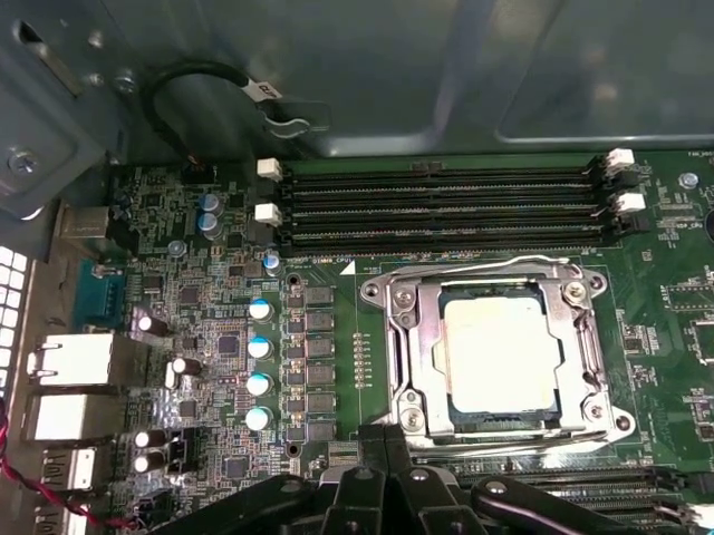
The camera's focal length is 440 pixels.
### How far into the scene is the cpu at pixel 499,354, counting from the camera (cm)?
About 16.8 cm.

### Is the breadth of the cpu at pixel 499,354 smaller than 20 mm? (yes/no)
No

